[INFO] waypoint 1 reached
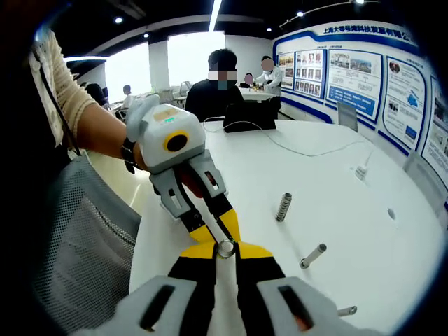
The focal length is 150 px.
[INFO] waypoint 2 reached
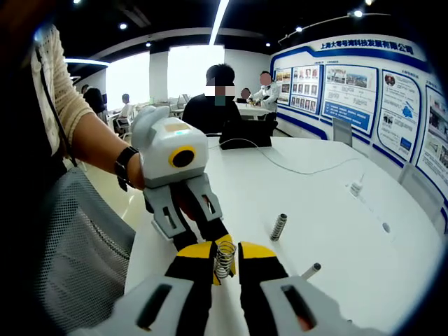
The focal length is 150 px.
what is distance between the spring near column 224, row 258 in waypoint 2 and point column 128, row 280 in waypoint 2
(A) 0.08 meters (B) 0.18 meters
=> B
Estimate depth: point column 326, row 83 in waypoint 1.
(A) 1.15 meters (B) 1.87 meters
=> B
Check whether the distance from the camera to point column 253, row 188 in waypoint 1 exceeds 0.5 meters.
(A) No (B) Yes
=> A
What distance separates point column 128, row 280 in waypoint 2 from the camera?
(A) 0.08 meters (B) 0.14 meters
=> B
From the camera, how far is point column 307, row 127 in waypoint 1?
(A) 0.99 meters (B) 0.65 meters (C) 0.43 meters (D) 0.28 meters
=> B
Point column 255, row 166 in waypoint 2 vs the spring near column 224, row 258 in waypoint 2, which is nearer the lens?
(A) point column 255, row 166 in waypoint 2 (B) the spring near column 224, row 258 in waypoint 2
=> B
